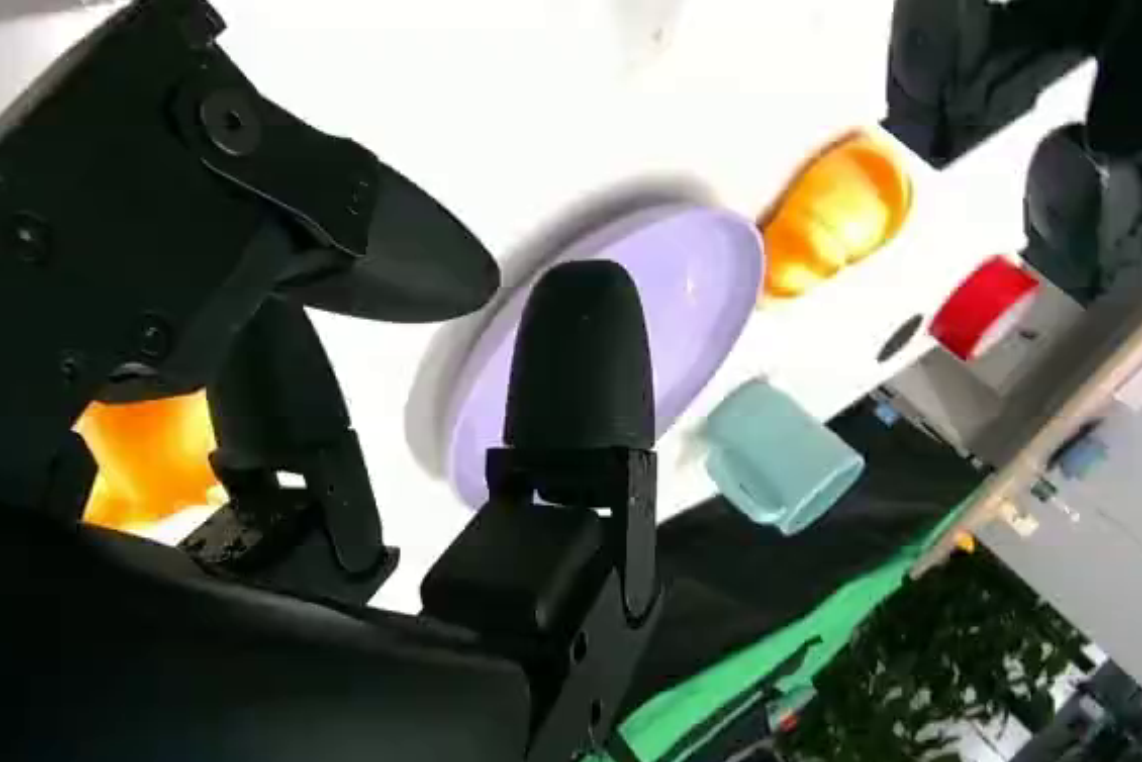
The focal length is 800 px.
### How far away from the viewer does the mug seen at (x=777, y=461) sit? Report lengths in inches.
22.5 inches

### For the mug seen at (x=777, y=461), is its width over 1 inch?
yes

